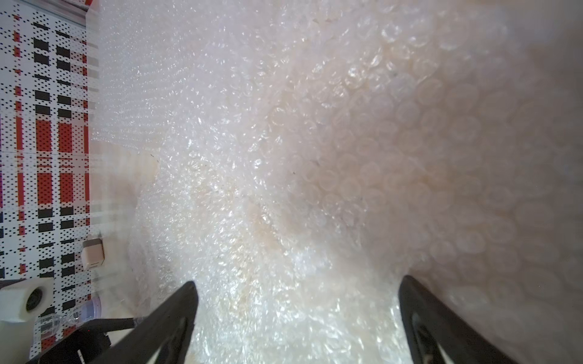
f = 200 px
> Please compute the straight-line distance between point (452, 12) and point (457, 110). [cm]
3.9 centimetres or so.
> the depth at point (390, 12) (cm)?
Somewhere near 10.0 centimetres.
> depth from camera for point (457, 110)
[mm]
I'd estimate 86 millimetres.
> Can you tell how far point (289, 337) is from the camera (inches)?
The depth is 5.3 inches.
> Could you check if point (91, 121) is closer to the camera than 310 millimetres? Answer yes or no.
No
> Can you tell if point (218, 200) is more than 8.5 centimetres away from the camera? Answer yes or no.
Yes
